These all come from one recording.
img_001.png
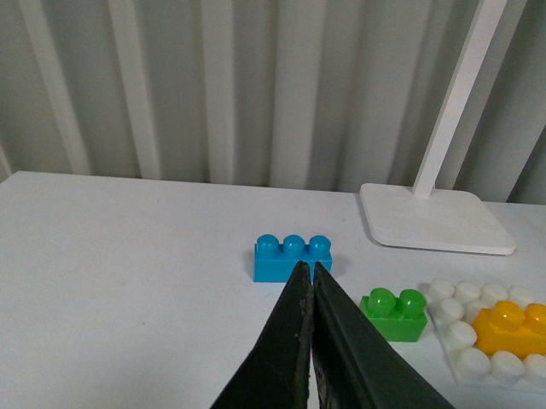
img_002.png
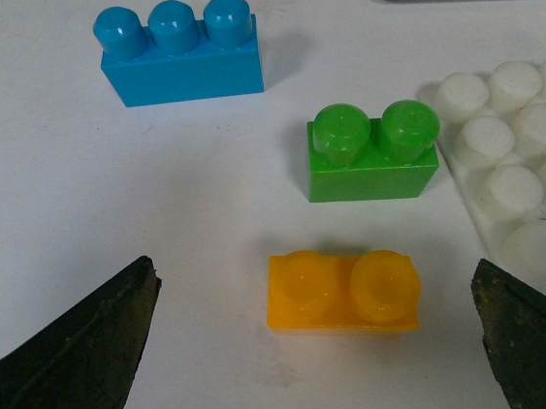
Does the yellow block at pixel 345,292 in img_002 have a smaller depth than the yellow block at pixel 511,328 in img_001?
yes
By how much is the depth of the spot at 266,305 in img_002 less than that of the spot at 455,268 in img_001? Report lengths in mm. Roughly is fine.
289 mm
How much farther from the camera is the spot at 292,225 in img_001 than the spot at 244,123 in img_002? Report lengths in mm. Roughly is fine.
307 mm
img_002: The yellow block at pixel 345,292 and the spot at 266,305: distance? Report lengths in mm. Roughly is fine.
60 mm
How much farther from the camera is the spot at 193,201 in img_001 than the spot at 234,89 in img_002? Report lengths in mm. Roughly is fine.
350 mm
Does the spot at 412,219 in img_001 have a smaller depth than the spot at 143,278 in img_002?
no
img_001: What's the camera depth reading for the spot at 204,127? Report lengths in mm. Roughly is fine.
652 mm
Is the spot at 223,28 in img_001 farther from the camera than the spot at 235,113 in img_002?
yes
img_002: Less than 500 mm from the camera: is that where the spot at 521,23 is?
yes
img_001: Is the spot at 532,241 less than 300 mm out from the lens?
no
